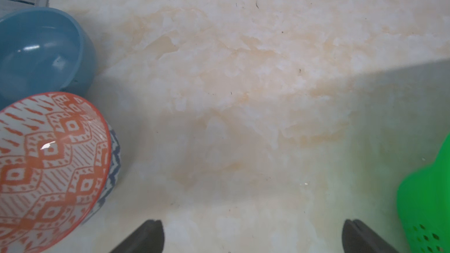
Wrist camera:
Check the distance from my fingertips to the blue bowl located at (x=31, y=55). Measure in centimetres.
From the end effector fingertips to the blue bowl located at (x=31, y=55) it is 29.0 cm.
remaining gripper advance to the red-patterned bowl located at (x=35, y=161) (centimetres)?
Counting only the direction the gripper points, the red-patterned bowl located at (x=35, y=161) is ahead of the jaw tips by 7.8 cm.
so is the red-patterned bowl located at (x=35, y=161) left of the tool tip or what
Yes or no?
Yes.
